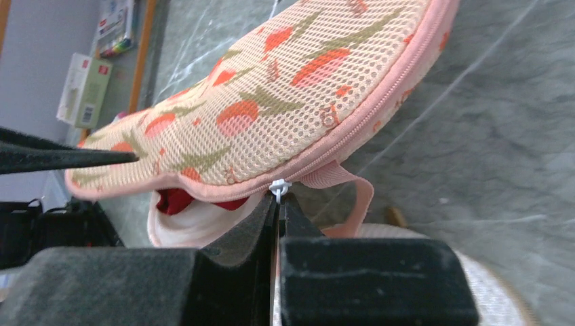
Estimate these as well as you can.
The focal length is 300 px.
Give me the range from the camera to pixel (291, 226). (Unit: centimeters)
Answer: 9.4
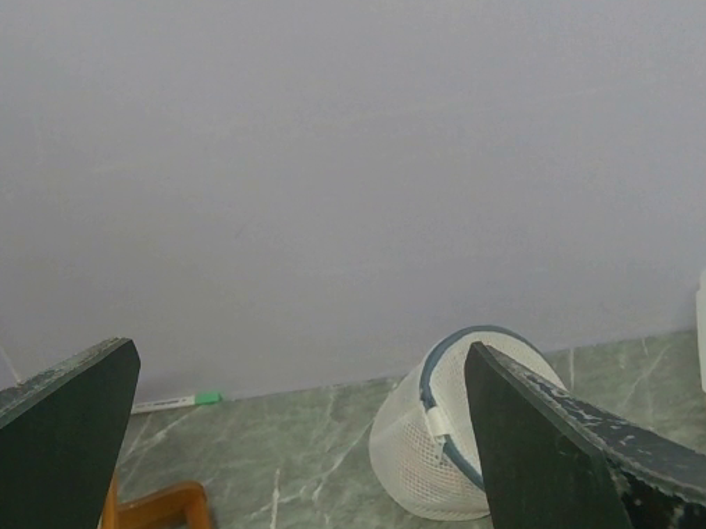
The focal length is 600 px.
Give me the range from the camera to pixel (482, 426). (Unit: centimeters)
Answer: 13.2
